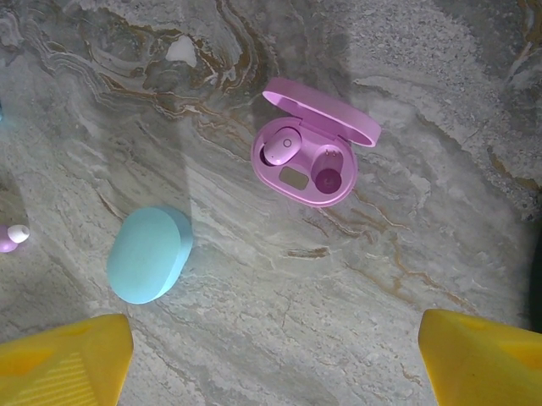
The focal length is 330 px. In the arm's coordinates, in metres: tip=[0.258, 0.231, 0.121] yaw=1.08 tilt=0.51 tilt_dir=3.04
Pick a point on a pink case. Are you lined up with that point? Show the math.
Pink case: at (318, 177)
Going straight down, the gripper lands at: (311, 267)
Gap right in the image ≈ 0.007 m
Gap up in the image ≈ 0.051 m
Image right, in the arm's axes = (cos(yaw), sin(yaw)) = (cos(1.08), sin(1.08)) = (0.471, 0.882)
Image up, in the arm's axes = (-sin(yaw), cos(yaw)) = (-0.882, 0.471)
Move = gap right × image right + gap up × image up = 0.007 × (0.471, 0.882) + 0.051 × (-0.882, 0.471) = (-0.042, 0.030) m
New position = tip + move = (0.258, 0.231) + (-0.042, 0.030) = (0.216, 0.261) m
Length of the move = √((-0.042)² + 0.030²) = 0.052 m
Lined up (within 0.02 m)? 0.052 ≥ 0.02, so no
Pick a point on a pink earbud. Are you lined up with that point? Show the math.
Pink earbud: at (283, 145)
Going straight down, the gripper lands at: (311, 267)
Gap right in the image ≈ -0.011 m
Gap up in the image ≈ 0.067 m
Image right, in the arm's axes = (cos(yaw), sin(yaw)) = (cos(1.08), sin(1.08)) = (0.471, 0.882)
Image up, in the arm's axes = (-sin(yaw), cos(yaw)) = (-0.882, 0.471)
Move = gap right × image right + gap up × image up = -0.011 × (0.471, 0.882) + 0.067 × (-0.882, 0.471) = (-0.064, 0.022) m
New position = tip + move = (0.258, 0.231) + (-0.064, 0.022) = (0.194, 0.253) m
Length of the move = √((-0.064)² + 0.022²) = 0.068 m
Lined up (within 0.02 m)? 0.068 ≥ 0.02, so no
